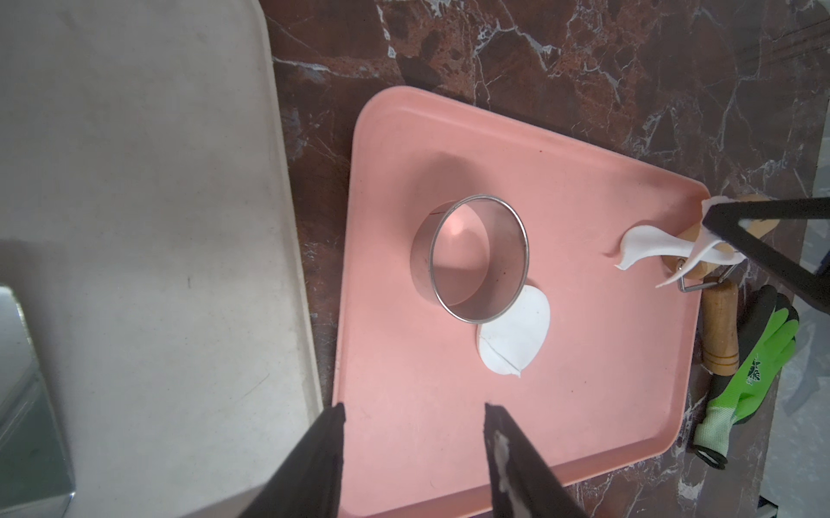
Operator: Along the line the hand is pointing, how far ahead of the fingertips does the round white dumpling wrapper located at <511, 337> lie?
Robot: 110 mm
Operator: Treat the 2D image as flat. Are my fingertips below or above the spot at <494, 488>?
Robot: above
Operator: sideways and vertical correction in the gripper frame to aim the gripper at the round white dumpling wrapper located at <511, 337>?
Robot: 75 mm right, 63 mm down
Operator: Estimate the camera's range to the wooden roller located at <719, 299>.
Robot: 302 mm
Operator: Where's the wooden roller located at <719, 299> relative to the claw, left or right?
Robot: right
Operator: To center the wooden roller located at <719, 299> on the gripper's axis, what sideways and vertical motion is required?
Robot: 320 mm right, 84 mm down
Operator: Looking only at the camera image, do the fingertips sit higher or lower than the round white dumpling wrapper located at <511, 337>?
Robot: lower
